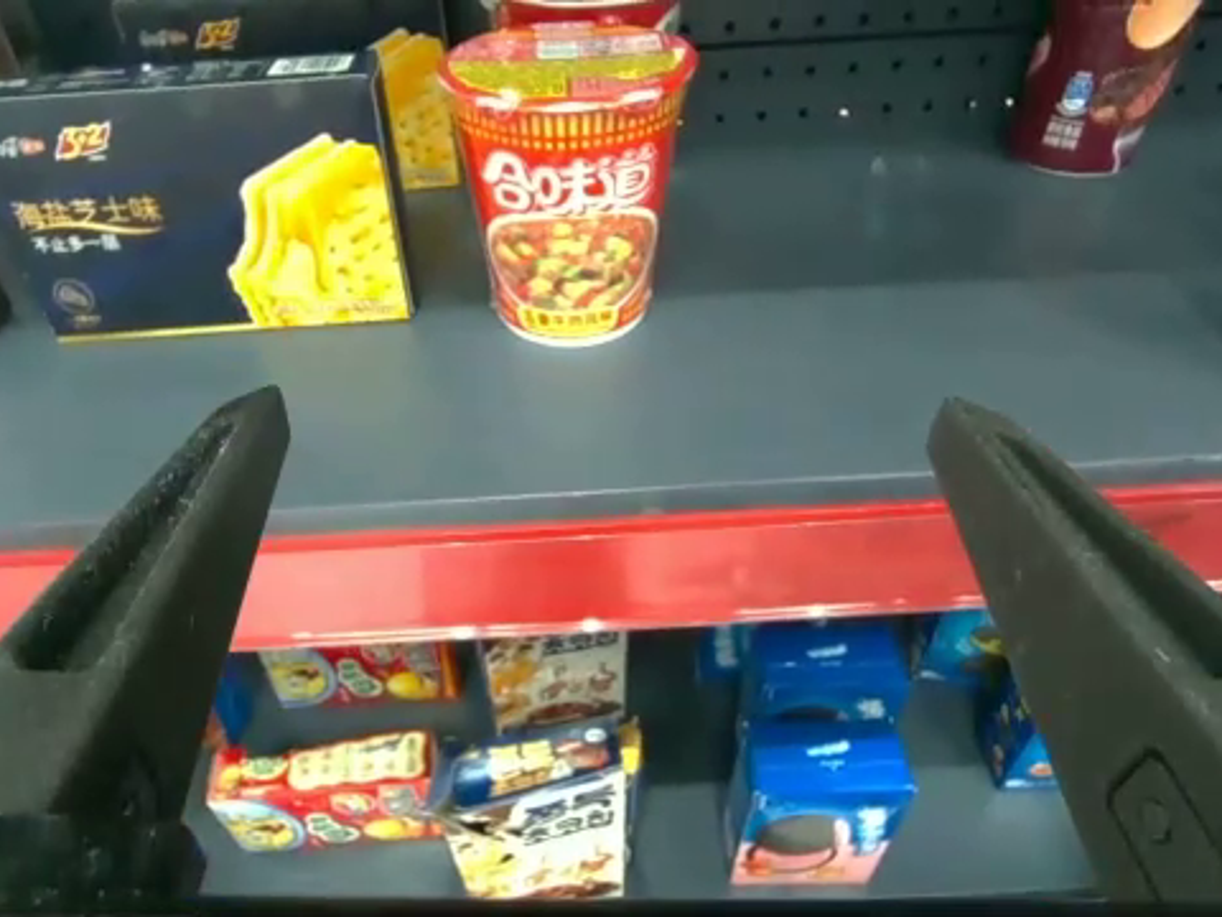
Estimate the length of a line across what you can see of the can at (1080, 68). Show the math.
Physical span: about 6.4 cm
Edges: (1034, 50), (1159, 101)
Span in pixels = sqrt((1159 - 1034)^2 + (101 - 50)^2) = 135 px
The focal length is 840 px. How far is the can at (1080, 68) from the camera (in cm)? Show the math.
Distance = focal length * physical span / span in pixels = 840 * 6.4 / 135 = 39.8 cm
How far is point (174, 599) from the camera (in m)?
0.09
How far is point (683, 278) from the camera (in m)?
0.37
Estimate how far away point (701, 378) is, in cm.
31.8
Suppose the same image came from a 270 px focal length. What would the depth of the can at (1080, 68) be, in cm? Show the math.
Distance = focal length * physical span / span in pixels = 270 * 6.4 / 135 = 12.8 cm
